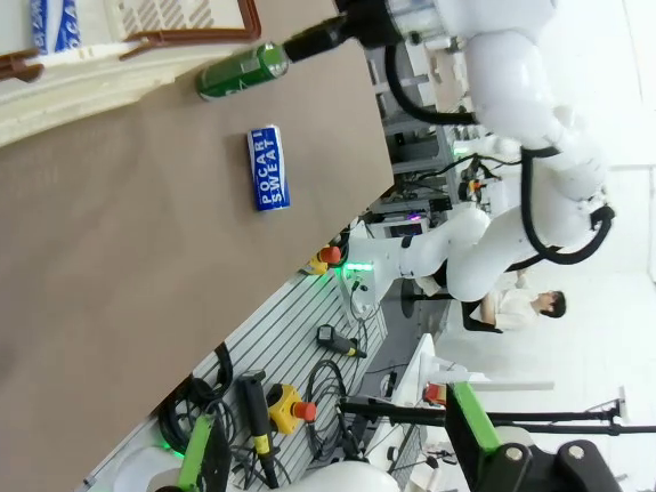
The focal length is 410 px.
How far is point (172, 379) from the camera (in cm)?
50.3
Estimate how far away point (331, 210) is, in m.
0.865
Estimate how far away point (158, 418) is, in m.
0.604
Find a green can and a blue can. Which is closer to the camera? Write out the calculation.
Green can: at (245, 69), depth ~ 46.8 cm
Blue can: at (266, 147), depth ~ 60.8 cm
Depths: 46.8 < 60.8
Answer: green can
